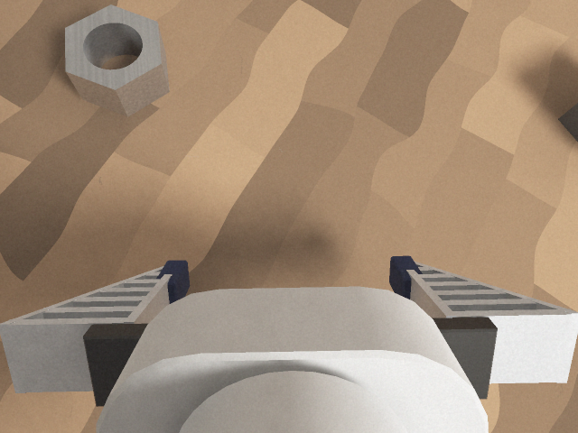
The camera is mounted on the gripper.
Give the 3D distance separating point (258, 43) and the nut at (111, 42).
6.8 cm

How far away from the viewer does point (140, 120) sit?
19.8 cm

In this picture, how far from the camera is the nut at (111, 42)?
20.0 cm

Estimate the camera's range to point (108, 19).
19.0 cm

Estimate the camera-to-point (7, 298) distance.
16.8 cm

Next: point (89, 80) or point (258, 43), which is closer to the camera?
point (89, 80)

